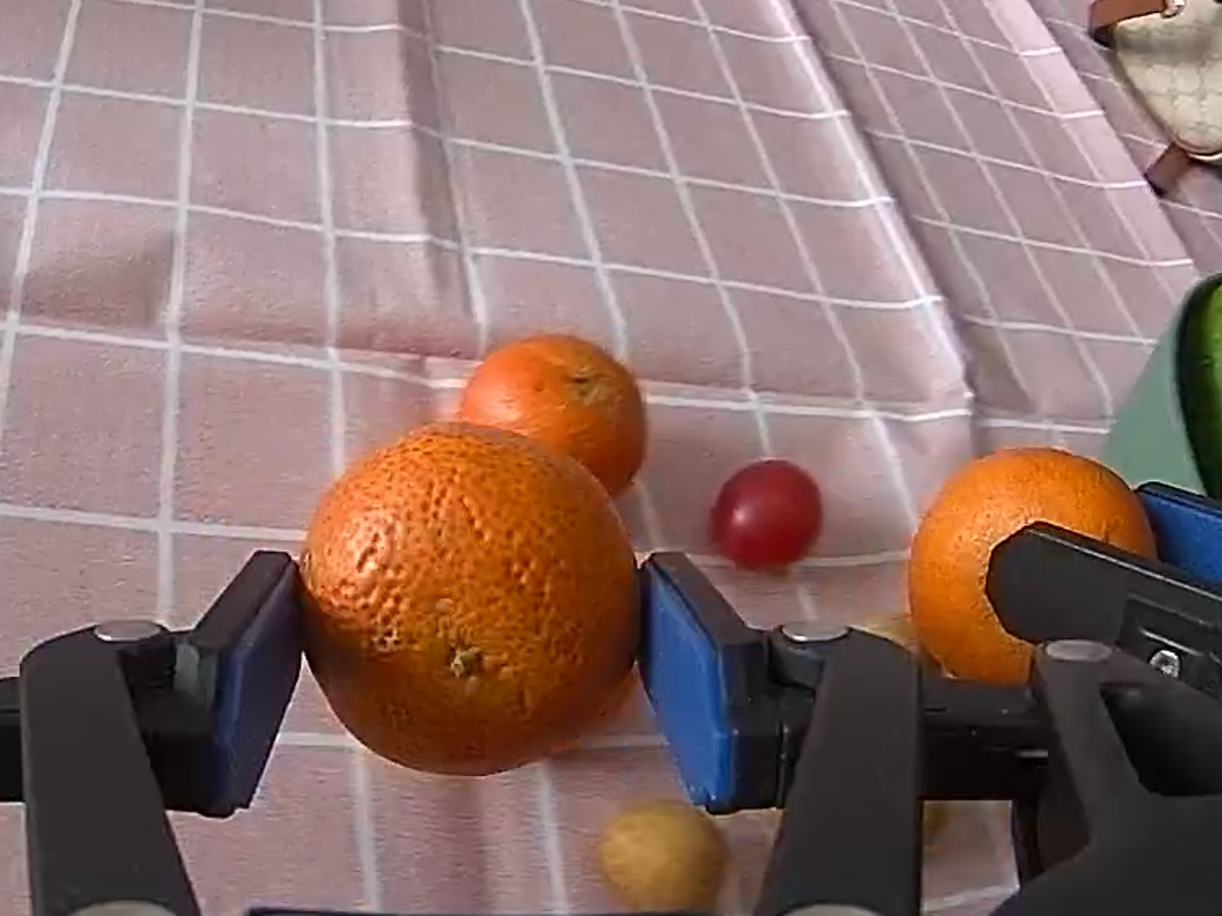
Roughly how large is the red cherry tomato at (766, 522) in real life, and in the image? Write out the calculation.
True size ≈ 2.6 cm
Edges: (766, 459), (766, 571)
Apparent size = 571 - 459 = 112 px
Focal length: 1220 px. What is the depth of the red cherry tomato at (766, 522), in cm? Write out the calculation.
Distance from the camera = focal length × true size / apparent size = 1220 × 2.6 / 112 = 28.3 cm
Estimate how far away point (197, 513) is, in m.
0.243
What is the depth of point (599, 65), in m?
0.399
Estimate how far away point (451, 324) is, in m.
0.296
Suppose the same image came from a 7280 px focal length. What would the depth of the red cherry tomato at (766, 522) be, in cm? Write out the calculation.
Distance from the camera = focal length × true size / apparent size = 7280 × 2.6 / 112 = 169.0 cm
